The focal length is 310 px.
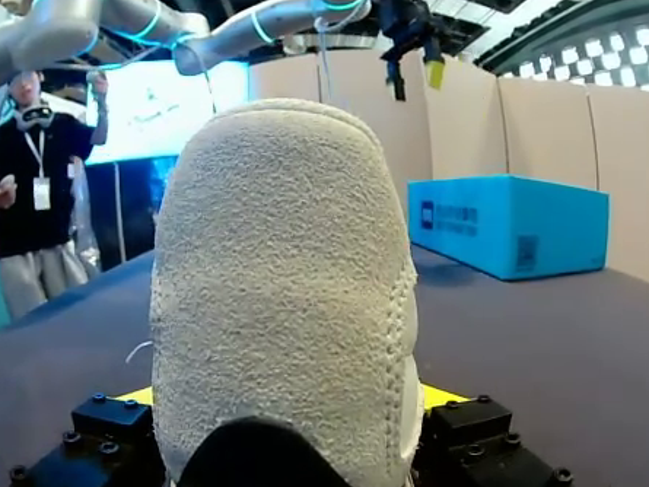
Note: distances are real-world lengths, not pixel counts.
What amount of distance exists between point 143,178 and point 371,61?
5.472 feet

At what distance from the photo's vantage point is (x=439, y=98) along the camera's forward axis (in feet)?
5.580

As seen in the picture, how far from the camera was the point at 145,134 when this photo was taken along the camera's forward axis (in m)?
1.511

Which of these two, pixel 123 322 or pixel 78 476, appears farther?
pixel 123 322

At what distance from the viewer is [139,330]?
0.235 metres

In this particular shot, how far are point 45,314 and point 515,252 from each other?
2.009 feet

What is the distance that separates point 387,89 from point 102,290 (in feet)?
6.175

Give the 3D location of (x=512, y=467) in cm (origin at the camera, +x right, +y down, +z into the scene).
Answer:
(4.7, 5.0, 4.8)

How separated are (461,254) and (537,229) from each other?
0.146 metres

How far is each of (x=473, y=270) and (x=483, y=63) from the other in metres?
6.161

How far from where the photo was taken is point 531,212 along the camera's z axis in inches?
13.94

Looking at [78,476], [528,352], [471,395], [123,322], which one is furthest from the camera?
[123,322]

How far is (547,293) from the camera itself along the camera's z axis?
30.6 cm

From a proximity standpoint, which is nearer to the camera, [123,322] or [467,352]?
[467,352]

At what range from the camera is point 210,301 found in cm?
5.0

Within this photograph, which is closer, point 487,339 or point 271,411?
point 271,411

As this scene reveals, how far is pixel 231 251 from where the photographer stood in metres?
0.052

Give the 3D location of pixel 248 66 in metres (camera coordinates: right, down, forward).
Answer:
(-0.489, -1.244, 1.835)

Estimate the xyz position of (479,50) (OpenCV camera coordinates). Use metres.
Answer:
(2.985, -3.671, 4.418)

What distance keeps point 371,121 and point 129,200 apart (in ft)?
5.242

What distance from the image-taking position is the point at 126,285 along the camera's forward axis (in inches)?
15.29

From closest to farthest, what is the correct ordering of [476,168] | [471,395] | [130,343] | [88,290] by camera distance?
[471,395], [130,343], [88,290], [476,168]

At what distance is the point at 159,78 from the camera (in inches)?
58.24
